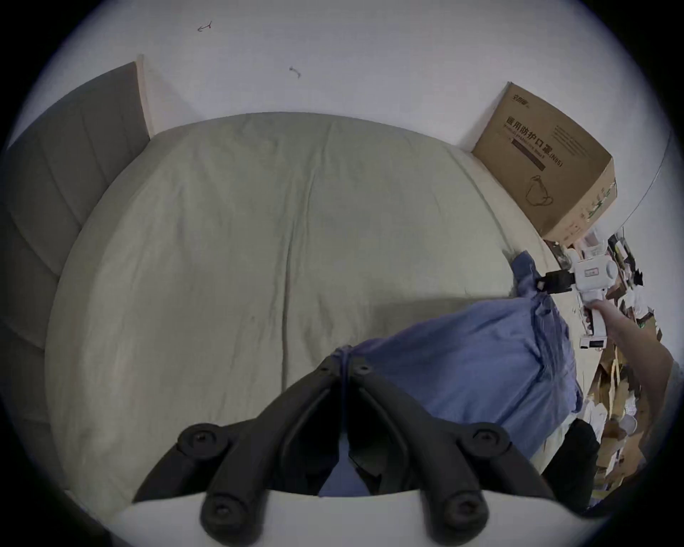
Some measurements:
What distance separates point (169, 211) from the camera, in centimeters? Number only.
25.9
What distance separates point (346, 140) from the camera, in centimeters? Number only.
49.0
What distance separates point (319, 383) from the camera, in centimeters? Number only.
7.9
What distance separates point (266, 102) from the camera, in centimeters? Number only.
53.3
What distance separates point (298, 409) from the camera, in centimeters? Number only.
6.1
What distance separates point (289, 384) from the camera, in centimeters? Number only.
18.2
